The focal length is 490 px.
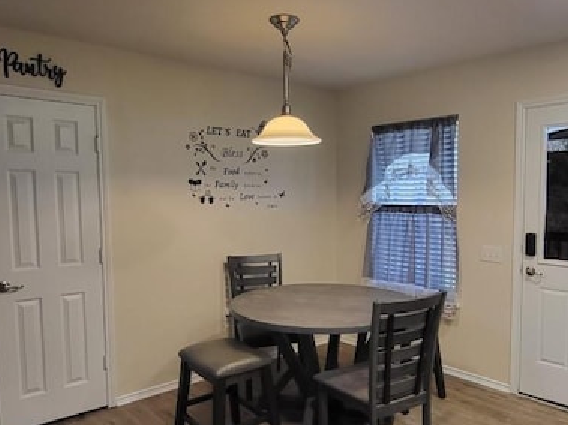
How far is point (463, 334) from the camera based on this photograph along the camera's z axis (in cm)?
362

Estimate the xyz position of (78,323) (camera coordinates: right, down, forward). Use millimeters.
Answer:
(-1319, 733, 3352)

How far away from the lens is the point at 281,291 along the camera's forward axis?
3.37 m

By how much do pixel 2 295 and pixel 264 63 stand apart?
2288 mm

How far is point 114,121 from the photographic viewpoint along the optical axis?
3457 millimetres

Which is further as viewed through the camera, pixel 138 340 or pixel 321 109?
pixel 321 109

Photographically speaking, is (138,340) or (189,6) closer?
(189,6)

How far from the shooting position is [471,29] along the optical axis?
2.80m

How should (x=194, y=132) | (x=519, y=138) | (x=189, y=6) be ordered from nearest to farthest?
(x=189, y=6) → (x=519, y=138) → (x=194, y=132)

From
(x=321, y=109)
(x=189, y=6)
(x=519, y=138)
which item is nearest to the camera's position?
(x=189, y=6)

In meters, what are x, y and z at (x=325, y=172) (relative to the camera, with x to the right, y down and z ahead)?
(0.42, -0.38, 4.62)

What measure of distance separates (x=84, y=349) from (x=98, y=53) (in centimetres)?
195

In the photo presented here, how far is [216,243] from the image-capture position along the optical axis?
394cm

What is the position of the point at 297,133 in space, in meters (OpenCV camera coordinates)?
(0.08, -0.42, 2.63)

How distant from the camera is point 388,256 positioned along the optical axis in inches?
164

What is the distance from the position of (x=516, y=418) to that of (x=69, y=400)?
290cm

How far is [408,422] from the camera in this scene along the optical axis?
301cm

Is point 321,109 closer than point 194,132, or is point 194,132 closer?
point 194,132

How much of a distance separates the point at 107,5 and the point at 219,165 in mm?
1516

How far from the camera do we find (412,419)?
9.99 ft

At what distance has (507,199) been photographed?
3295 millimetres

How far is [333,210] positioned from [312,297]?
1.67 metres

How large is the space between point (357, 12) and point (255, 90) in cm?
160
